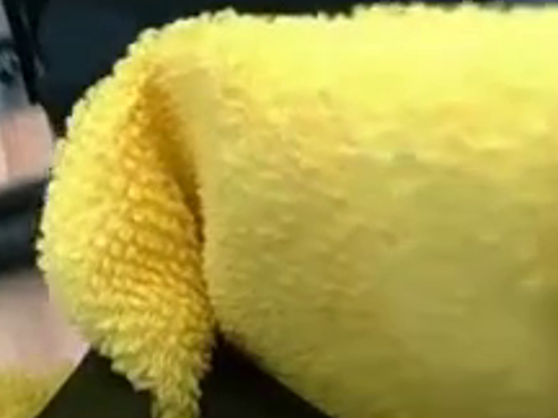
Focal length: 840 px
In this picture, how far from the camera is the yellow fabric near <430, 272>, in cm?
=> around 8.0 cm
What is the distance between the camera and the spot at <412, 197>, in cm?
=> around 8.0 cm
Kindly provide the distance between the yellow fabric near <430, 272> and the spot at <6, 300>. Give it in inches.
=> around 19.7 in
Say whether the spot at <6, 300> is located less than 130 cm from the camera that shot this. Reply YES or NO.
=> YES
